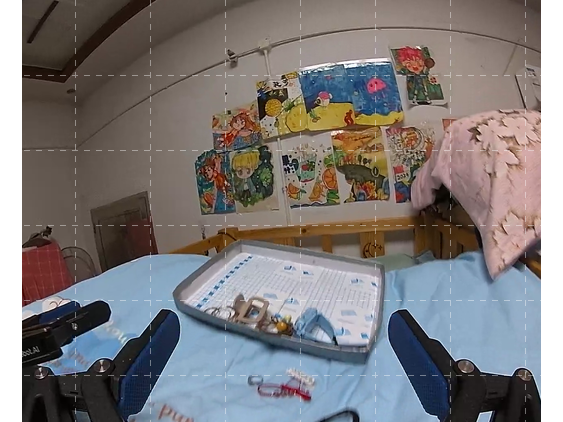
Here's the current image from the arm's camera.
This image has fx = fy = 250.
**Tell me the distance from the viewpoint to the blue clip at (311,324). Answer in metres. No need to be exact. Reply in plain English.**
It's 0.33 m away.

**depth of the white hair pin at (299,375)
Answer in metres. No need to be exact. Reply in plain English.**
The white hair pin at (299,375) sits about 0.27 m away.

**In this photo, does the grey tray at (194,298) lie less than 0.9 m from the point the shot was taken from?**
yes

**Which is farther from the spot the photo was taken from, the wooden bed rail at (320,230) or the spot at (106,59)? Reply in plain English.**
Probably the spot at (106,59).

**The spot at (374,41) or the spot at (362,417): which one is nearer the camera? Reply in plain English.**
Pretty sure it's the spot at (362,417).

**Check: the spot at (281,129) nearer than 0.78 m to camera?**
no

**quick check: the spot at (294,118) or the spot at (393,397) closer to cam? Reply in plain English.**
The spot at (393,397) sits closer.

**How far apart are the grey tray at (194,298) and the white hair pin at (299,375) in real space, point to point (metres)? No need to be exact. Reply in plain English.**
That's roughly 0.26 m.

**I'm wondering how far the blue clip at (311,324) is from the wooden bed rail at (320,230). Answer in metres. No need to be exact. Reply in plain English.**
The distance is about 0.91 m.

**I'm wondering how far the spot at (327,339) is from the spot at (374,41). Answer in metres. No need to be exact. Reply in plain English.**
About 1.43 m apart.

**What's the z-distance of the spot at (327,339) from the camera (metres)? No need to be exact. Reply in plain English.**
That's 0.31 m.

